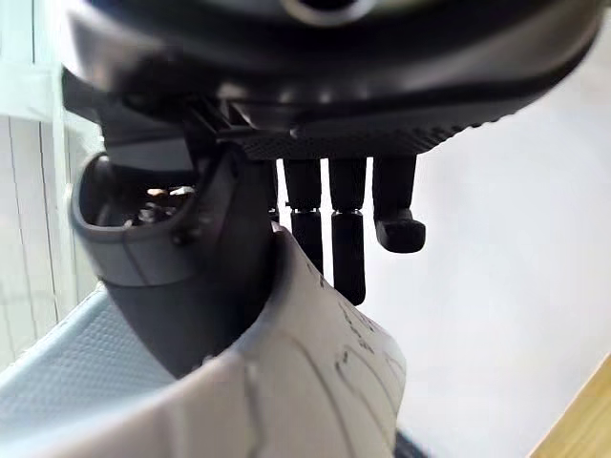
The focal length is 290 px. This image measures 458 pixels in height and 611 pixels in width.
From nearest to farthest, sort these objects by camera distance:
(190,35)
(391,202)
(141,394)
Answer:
1. (190,35)
2. (141,394)
3. (391,202)

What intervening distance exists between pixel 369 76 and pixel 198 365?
6.6 cm

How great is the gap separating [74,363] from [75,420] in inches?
0.57

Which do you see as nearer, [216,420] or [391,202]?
[216,420]

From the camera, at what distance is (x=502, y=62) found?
0.144 ft

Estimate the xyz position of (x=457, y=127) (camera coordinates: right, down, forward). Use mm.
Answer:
(32, -23, 63)

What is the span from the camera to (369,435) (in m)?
0.072

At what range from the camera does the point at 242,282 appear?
0.207ft

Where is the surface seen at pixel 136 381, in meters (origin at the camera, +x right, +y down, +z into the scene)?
(-0.038, 0.032, 0.063)

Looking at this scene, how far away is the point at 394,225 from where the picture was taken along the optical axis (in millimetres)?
122

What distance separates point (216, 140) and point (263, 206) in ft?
0.062

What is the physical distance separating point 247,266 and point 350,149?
44 millimetres

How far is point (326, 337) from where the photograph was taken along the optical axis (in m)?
0.072

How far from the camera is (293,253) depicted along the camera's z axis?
8.0 centimetres

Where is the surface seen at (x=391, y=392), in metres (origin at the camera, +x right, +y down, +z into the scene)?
(0.024, 0.048, 0.087)

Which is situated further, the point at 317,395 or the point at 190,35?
the point at 317,395

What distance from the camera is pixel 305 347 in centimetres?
6.5

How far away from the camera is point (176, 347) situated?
0.061 metres

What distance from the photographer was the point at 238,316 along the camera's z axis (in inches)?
2.47

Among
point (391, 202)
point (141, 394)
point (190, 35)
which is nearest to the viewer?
point (190, 35)

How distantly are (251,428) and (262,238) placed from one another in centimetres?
3.8

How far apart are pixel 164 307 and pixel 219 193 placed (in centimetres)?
2.5
